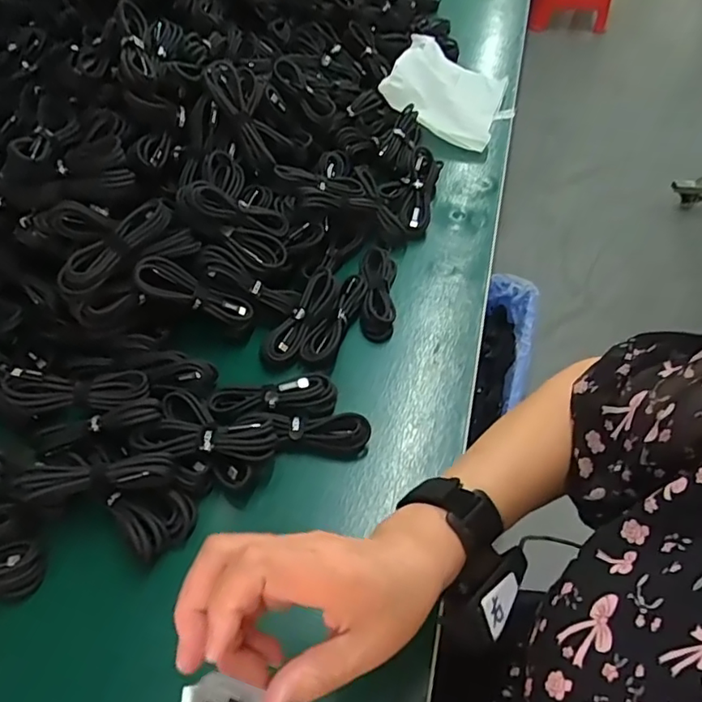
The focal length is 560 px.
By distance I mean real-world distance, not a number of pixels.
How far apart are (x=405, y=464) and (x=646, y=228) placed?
167.4 cm

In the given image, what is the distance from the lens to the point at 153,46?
0.580 metres

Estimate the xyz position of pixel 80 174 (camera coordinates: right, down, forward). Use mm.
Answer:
(-243, -159, 508)

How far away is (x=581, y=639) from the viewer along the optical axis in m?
0.261

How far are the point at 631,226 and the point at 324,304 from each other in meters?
1.604

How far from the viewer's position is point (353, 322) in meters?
0.581

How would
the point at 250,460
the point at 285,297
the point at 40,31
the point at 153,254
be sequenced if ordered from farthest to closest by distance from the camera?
the point at 40,31, the point at 285,297, the point at 153,254, the point at 250,460

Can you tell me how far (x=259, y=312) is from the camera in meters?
0.557

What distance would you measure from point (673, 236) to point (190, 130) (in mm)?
1682

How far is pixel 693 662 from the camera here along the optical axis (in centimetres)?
21.3

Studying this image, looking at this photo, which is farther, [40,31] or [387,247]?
[40,31]

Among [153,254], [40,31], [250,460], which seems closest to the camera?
[250,460]

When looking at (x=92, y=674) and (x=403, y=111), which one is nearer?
(x=92, y=674)

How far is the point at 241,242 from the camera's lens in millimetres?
547

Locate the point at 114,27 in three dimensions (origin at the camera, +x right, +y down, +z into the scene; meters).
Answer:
(-0.232, -0.317, 0.554)

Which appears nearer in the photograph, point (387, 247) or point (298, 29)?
point (387, 247)

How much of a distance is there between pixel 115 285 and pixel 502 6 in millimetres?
963

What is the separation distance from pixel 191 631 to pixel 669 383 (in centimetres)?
28.9

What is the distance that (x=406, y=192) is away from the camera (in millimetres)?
671

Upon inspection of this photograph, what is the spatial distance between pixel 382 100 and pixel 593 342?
1.261m

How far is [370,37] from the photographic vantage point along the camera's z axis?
0.847m

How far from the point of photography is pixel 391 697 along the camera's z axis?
1.203 ft

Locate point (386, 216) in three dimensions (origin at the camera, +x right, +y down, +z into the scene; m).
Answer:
(0.040, -0.152, 0.638)
